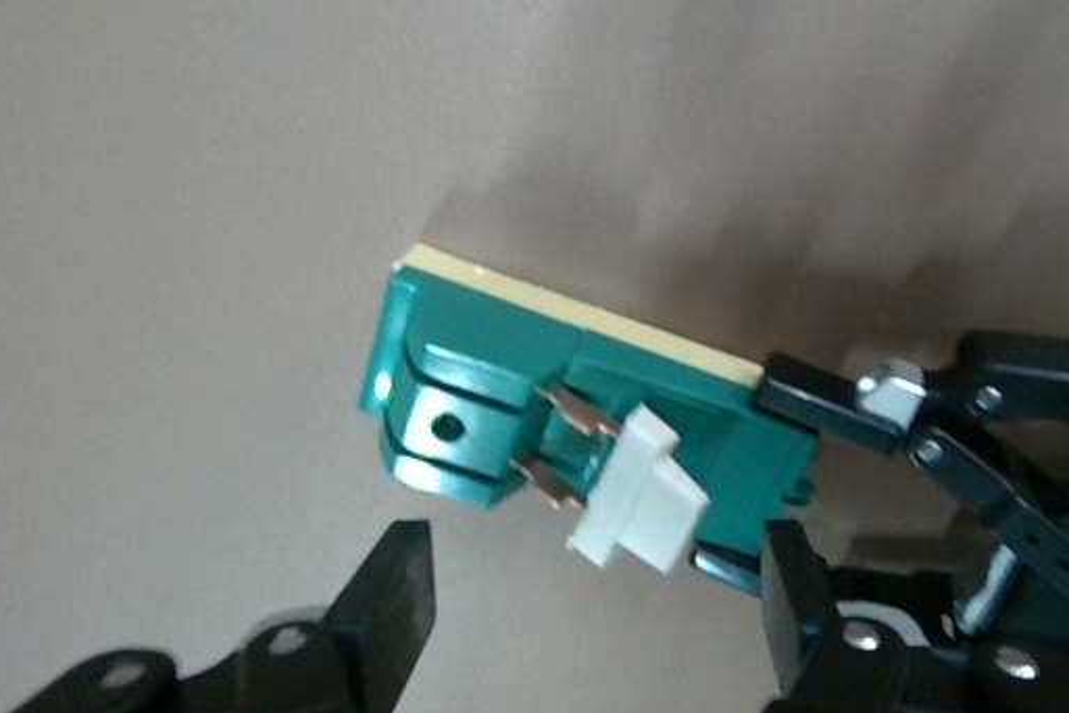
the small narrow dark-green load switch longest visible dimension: 119 mm
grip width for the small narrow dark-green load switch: 50 mm
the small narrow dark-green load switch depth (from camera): 185 mm
